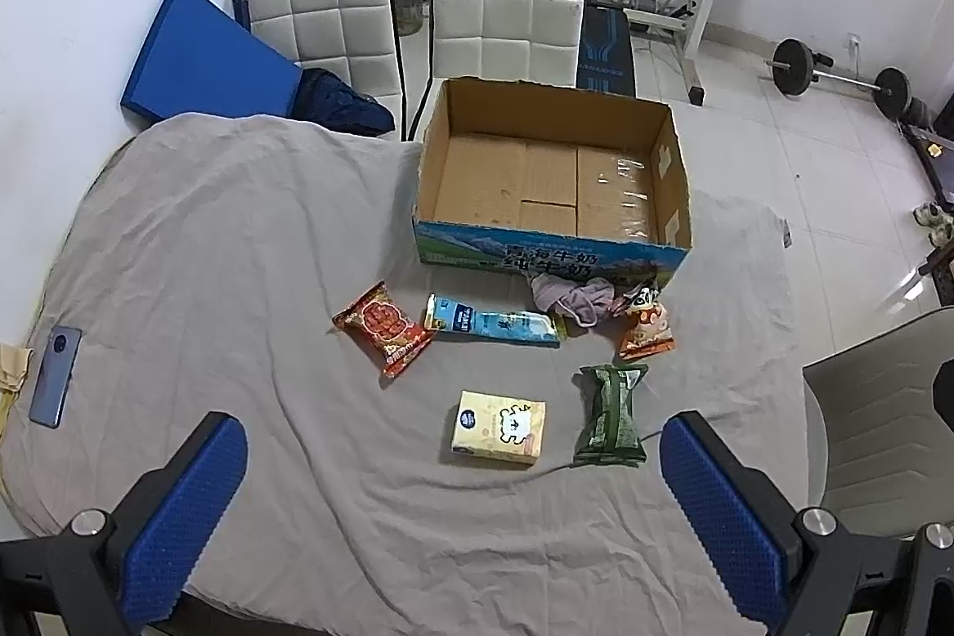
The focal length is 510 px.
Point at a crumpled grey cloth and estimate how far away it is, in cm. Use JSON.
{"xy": [571, 296], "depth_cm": 52.1}
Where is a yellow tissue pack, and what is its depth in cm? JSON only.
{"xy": [499, 429], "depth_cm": 44.5}
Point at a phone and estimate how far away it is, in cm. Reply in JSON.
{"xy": [56, 376], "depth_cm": 47.0}
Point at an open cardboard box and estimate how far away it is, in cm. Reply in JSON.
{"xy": [551, 177], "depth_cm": 63.2}
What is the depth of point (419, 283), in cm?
55.5
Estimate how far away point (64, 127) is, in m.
0.530
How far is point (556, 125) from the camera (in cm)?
63.8
